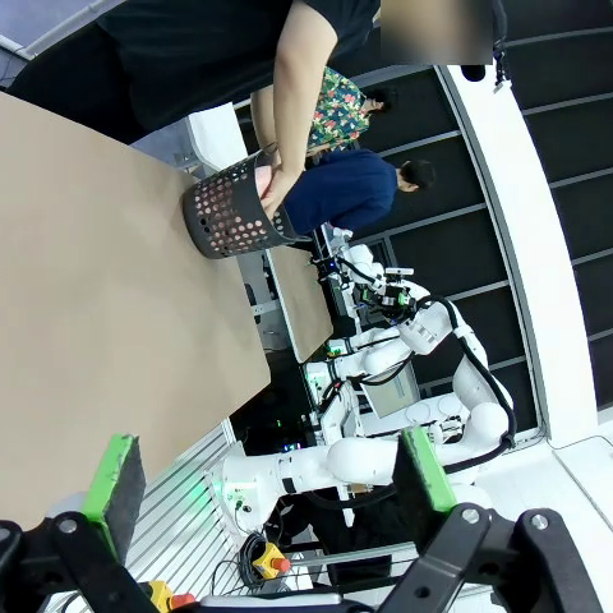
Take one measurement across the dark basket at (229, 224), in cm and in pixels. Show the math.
True span: about 19.9 cm
Opposite edges: (218, 173), (256, 249)
Apparent span = sqrt((256 - 218)^2 + (249 - 173)^2) = 85 px
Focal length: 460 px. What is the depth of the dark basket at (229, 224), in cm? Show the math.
Depth = focal length * true span / apparent span = 460 * 19.9 / 85 = 107.7 cm
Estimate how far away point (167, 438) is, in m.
0.73
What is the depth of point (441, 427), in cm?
295.1
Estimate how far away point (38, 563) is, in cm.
9.5
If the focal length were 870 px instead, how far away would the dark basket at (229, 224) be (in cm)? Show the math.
Depth = focal length * true span / apparent span = 870 * 19.9 / 85 = 203.7 cm
